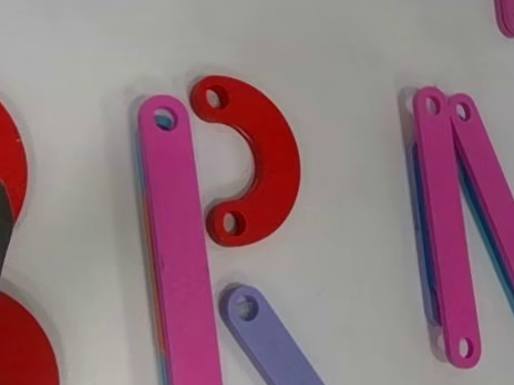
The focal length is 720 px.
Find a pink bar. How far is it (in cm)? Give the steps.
Pixel: (164, 126)
Endpoints: (154, 276), (207, 270)
Span in pixels = √((207 − 154)² + (276 − 270)²) = 53 px
True span ≈ 2.0 cm
Distance = focal length × true span ÷ span in pixels = 720 × 2.0 ÷ 53 = 27.2 cm
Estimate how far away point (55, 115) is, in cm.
25.8
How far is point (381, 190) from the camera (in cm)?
32.7
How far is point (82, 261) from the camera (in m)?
0.255
